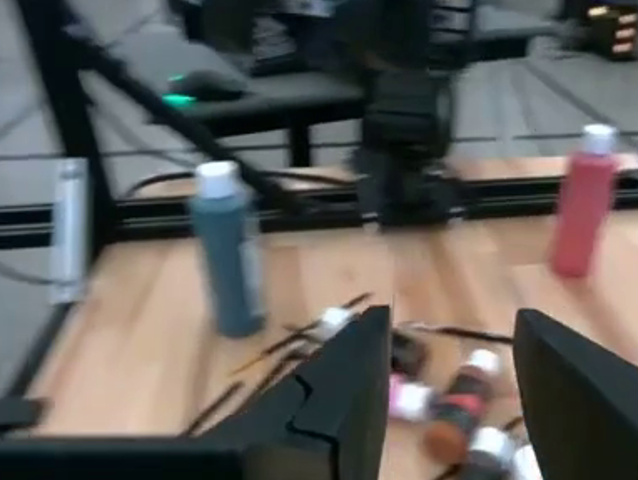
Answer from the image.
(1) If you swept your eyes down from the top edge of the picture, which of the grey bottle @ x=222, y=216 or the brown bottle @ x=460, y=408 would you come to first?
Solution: The grey bottle
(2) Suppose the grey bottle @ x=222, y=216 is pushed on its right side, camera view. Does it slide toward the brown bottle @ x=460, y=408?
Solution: No
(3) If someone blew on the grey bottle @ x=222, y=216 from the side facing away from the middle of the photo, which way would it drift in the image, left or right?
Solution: Right
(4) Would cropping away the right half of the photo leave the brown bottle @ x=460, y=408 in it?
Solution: No
